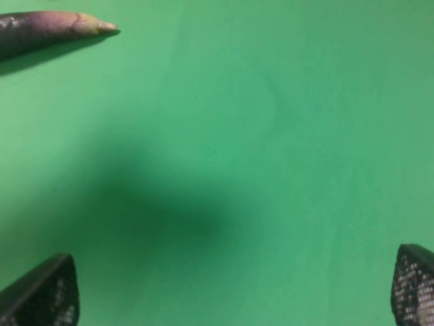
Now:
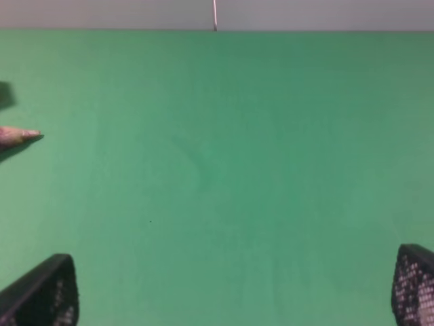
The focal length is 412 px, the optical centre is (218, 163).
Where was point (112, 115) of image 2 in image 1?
[194, 24]
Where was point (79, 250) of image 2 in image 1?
[138, 163]
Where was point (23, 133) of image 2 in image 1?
[100, 24]
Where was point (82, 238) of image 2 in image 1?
[142, 152]
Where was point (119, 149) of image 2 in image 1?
[195, 64]
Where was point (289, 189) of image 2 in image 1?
[372, 150]
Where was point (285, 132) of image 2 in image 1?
[384, 83]
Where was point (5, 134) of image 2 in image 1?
[81, 21]
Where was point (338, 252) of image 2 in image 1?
[410, 233]
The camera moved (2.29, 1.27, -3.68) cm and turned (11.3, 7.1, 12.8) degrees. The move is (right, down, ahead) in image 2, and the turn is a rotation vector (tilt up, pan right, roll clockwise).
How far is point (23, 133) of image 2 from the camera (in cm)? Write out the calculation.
Match in image 1: (100, 24)
Lens distortion: small
With the camera's turn undone = (100, 24) rotated by (-11.3, -7.1, -12.8) degrees = (29, 140)
Parallax in y = 140 − 133 = 7 px, too small to triangulate
Depth ≈ 51.2 cm
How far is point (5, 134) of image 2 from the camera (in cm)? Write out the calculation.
Match in image 1: (81, 21)
Lens distortion: small
With the camera's turn undone = (81, 21) rotated by (-11.3, -7.1, -12.8) degrees = (9, 141)
Parallax in y = 141 − 134 = 7 px, too small to triangulate
Depth ≈ 50.4 cm
